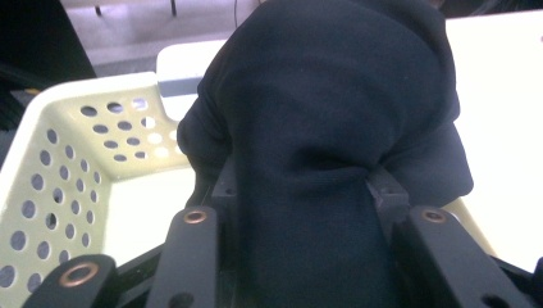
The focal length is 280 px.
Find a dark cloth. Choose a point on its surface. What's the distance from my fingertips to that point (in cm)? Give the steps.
Where the fingertips would meet: pixel (295, 172), depth ~ 11.4 cm
Dark cloth: pixel (327, 102), depth ~ 7.6 cm
Forward = object depth - fingertip depth = 7.6 - 11.4 = -3.8 cm
Right of the fingertips ~ 0.6 cm
Down from the fingertips ~ -2.2 cm
Straight-line distance = sqrt(forward**2 + right**2 + down**2) = sqrt((-3.8)**2 + 0.6**2 + (-2.2)**2) = 4.4 cm
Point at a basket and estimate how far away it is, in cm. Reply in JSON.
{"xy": [96, 176], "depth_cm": 20.0}
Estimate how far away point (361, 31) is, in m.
0.08
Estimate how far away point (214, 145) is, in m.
0.11
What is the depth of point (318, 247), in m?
0.07
